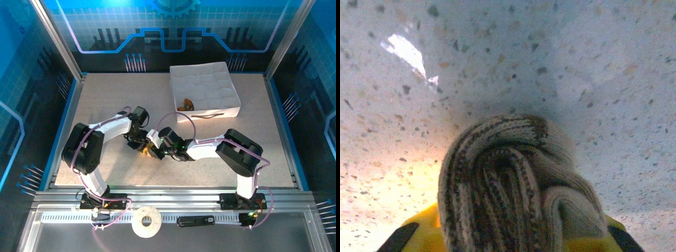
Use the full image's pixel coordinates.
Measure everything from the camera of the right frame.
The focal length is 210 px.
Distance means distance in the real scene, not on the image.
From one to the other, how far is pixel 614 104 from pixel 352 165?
11.0cm

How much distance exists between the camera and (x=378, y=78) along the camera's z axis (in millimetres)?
63

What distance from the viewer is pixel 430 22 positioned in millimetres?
54

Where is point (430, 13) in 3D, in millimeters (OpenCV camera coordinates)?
(-20, -29, 53)

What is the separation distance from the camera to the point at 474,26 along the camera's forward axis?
5.5 centimetres

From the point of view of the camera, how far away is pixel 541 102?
0.240 feet

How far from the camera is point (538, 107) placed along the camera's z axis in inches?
2.93

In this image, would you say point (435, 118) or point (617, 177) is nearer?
point (435, 118)

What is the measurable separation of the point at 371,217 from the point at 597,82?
0.447ft

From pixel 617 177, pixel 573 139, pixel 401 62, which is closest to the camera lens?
pixel 401 62

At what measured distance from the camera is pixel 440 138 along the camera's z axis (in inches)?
3.19

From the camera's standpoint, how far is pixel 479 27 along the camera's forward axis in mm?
56

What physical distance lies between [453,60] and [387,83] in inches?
0.90

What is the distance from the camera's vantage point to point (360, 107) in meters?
0.069

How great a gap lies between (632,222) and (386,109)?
0.171m

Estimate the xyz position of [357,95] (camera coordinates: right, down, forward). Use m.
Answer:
(-0.049, -0.010, 0.066)

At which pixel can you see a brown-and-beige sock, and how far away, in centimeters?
(513, 178), 6.7 centimeters

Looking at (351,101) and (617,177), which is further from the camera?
(617,177)
